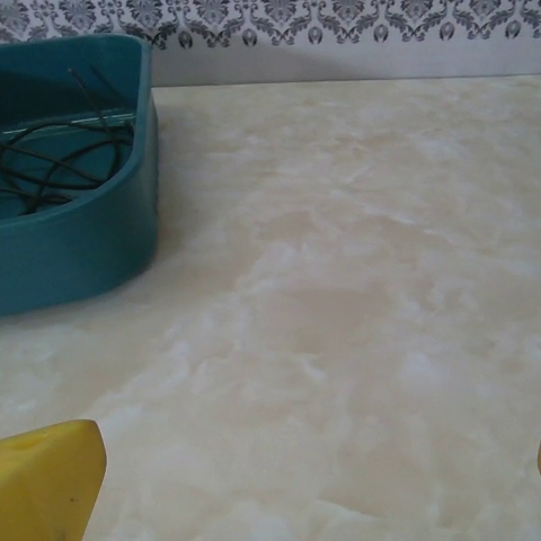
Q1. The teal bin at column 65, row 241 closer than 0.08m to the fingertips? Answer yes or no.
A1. no

